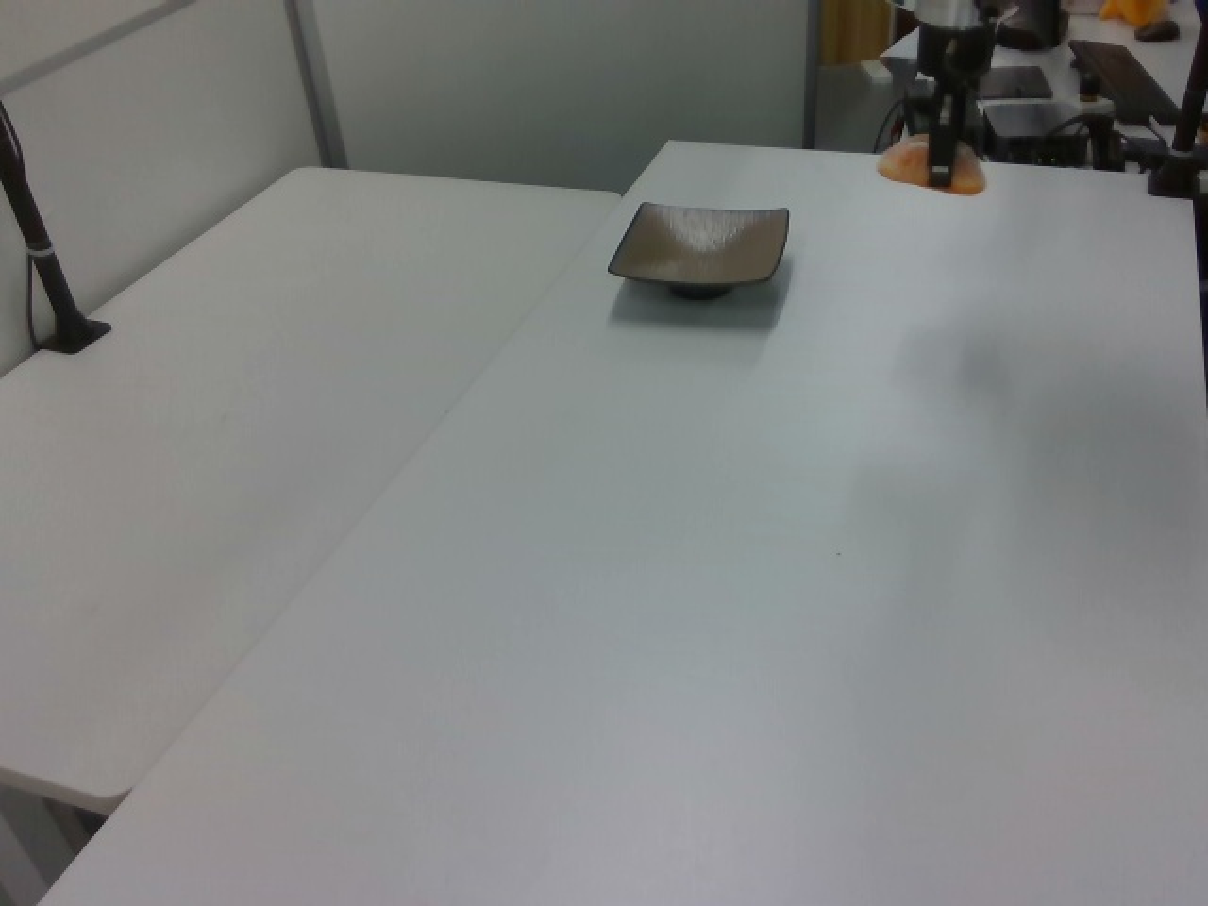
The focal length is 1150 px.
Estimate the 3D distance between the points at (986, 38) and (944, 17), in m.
0.053
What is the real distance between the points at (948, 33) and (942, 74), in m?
0.041
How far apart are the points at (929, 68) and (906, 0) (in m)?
0.073
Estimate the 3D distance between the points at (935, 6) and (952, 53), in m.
0.051
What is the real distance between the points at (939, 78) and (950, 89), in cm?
1.6
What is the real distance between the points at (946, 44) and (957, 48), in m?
0.012
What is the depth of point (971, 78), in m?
1.170
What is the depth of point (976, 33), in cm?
115.3
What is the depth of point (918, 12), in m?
1.157
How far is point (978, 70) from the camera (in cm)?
116.8
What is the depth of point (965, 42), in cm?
114.7
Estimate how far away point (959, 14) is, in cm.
112.5
